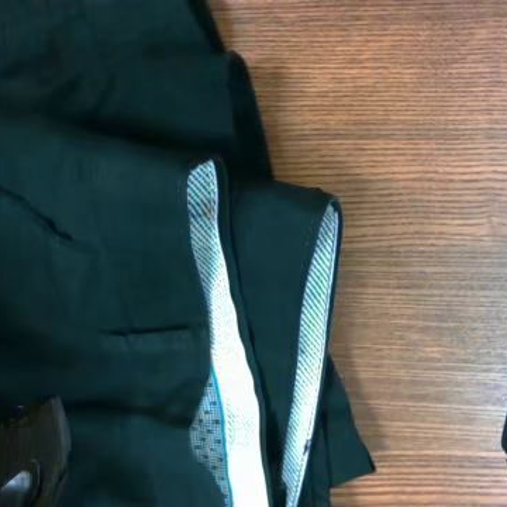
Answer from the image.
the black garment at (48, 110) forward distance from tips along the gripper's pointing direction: 14.6 centimetres
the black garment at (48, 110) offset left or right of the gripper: 11.6 centimetres left
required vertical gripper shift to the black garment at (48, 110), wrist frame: 4.3 centimetres up
